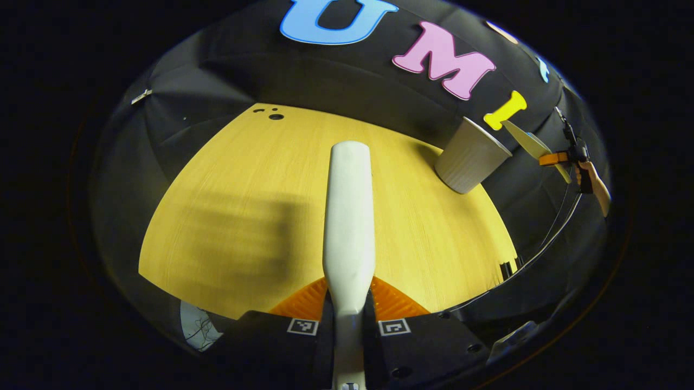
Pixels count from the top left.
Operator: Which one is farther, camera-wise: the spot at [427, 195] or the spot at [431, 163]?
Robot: The spot at [431, 163].
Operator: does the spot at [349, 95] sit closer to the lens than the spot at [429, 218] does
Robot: No.
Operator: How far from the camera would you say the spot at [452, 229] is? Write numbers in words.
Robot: Forty centimetres.
